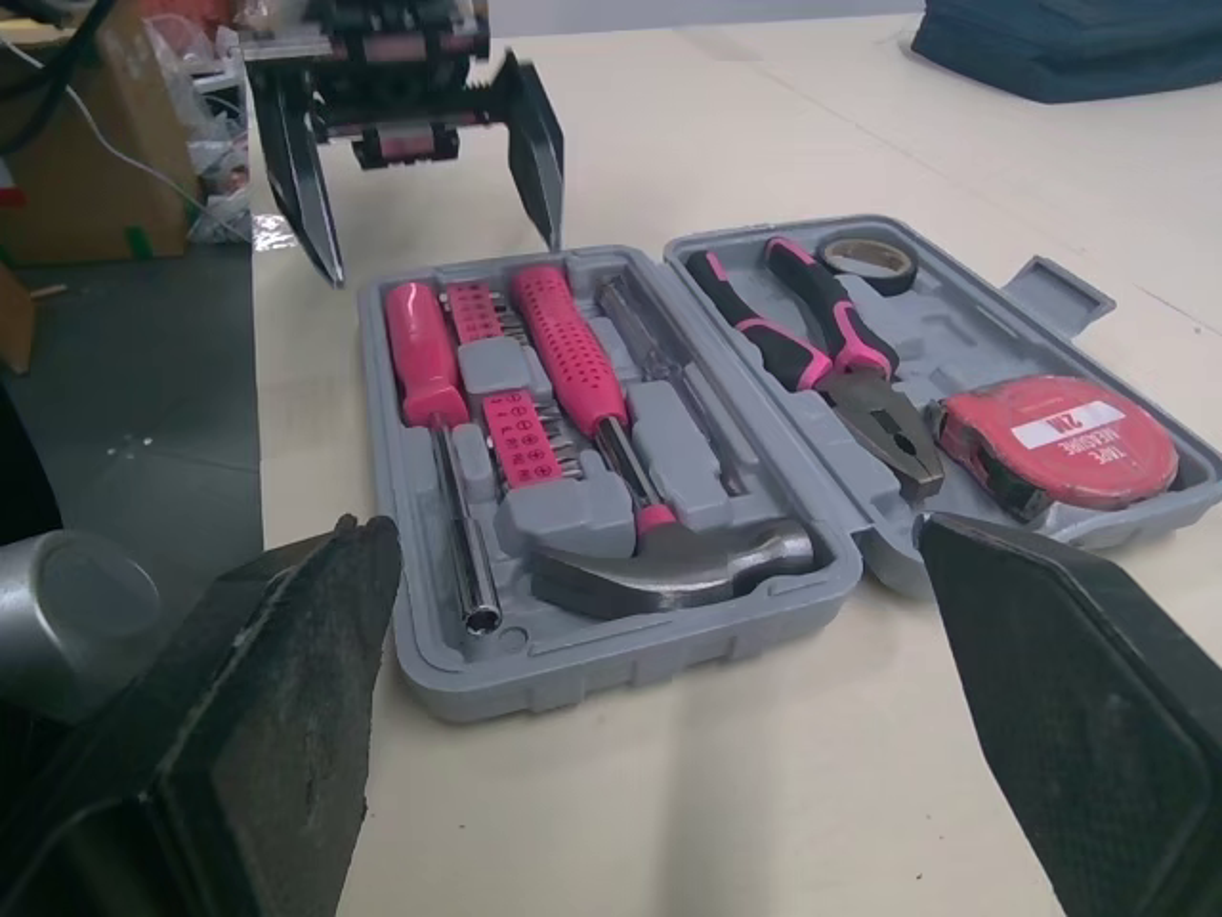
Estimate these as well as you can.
further back: the hammer at (680,568) or the pink tape measure at (1045,440) ... pink tape measure
the pink tape measure at (1045,440) physical width (centimeters) ... 6.3
3D distance between the hammer at (680,568) and the pink tape measure at (1045,440) (centimeters) ... 12.4
